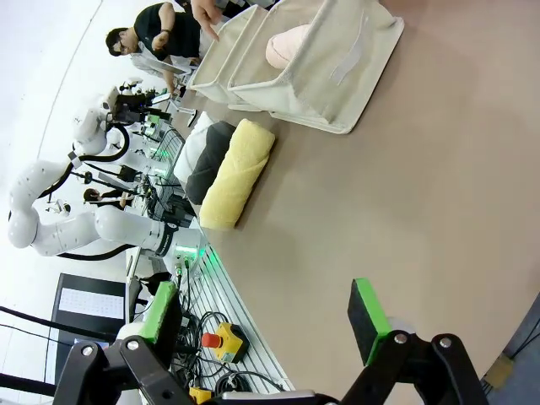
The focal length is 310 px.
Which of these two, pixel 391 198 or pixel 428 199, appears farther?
pixel 391 198

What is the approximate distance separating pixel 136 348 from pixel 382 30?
0.487 m

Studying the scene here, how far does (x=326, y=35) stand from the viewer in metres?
0.335

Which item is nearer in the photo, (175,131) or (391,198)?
(391,198)

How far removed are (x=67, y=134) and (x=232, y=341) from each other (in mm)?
4476

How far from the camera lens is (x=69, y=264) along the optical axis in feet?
11.445

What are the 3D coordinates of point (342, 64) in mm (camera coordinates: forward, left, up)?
(363, -94, 189)

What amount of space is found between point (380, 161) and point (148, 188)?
2.313m

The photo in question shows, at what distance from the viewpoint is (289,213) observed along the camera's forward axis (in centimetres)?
47.8

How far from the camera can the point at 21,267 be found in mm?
3137

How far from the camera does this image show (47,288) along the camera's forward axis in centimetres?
336.7

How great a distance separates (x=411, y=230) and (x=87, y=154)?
0.964 meters

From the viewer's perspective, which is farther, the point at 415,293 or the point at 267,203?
the point at 267,203

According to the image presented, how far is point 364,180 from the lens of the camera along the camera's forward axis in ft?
1.215

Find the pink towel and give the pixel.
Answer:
(291, 47)

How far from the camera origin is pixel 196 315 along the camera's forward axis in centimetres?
97.9

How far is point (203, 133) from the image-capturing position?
831 millimetres

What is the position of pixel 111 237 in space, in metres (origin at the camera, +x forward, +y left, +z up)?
(0.920, 0.528, -0.096)
